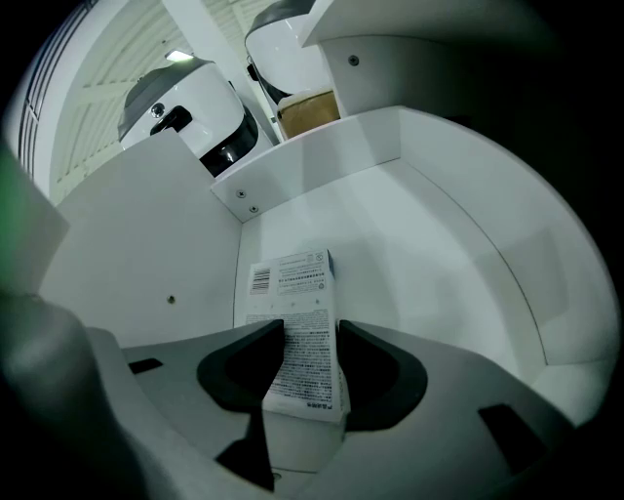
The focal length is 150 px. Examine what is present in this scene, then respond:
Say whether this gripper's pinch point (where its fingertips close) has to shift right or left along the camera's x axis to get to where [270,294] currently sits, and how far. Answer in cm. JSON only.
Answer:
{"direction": "left", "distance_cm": 2.7}

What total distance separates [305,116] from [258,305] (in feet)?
1.05

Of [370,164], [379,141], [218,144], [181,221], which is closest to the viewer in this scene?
[181,221]

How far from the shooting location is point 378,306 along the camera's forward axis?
10.9cm

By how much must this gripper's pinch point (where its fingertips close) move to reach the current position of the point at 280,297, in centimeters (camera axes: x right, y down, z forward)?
(-1.8, -1.5, 0.8)

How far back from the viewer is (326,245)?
0.513 ft

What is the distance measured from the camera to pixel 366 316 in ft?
0.36

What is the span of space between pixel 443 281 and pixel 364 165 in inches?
7.18

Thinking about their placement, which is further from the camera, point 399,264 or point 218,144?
point 218,144

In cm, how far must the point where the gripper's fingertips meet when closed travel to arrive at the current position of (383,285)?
7.2

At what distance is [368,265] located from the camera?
13.0 centimetres

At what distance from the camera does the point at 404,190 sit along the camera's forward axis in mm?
155

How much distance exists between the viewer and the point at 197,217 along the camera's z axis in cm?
14.6

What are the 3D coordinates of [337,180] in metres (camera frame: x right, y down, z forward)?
(0.039, -0.105, 0.205)

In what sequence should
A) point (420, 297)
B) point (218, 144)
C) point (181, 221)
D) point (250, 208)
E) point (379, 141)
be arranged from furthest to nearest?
point (218, 144) → point (250, 208) → point (379, 141) → point (181, 221) → point (420, 297)

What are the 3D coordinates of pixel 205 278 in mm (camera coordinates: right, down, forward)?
(-111, 29, 132)

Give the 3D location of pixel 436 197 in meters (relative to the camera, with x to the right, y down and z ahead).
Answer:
(0.144, -0.061, 0.135)

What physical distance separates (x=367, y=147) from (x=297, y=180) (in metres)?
0.11

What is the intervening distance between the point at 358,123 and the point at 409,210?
126 mm

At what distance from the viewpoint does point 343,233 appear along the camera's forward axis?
6.13 inches

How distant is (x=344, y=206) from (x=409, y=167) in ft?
0.39

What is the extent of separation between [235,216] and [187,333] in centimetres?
18.5

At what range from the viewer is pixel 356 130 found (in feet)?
0.51

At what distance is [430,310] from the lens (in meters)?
0.09

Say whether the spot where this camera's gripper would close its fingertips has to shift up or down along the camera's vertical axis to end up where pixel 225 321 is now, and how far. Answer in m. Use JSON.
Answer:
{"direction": "down", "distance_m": 0.023}

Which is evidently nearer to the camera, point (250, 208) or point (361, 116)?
point (361, 116)

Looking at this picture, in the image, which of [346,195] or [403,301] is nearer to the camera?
[403,301]
